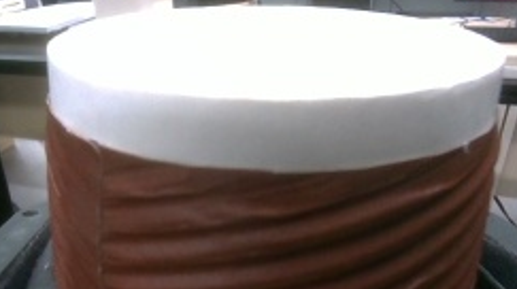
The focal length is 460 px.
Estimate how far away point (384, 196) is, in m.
0.052
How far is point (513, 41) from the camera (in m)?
1.267
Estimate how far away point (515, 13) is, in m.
1.499
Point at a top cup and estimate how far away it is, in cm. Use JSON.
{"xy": [271, 256], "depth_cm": 5.1}
